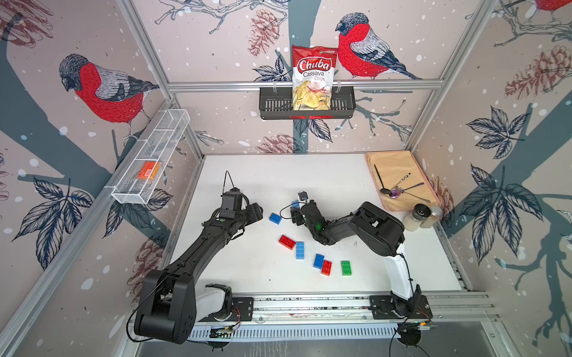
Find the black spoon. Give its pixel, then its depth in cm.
(384, 190), 106.3 cm
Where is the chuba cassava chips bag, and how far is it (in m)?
(314, 67), 0.861 m
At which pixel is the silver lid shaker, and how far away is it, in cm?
(436, 211), 86.9 cm
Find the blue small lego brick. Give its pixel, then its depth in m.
(318, 262), 0.834 m
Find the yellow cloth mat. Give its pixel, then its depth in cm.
(403, 183), 108.8 cm
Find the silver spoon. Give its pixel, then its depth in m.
(400, 188), 1.053 m
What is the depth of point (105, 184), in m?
0.645
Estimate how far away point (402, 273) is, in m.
0.597
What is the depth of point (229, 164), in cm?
119.4
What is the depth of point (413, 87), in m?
0.968
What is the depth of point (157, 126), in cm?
84.1
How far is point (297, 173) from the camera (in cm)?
114.6
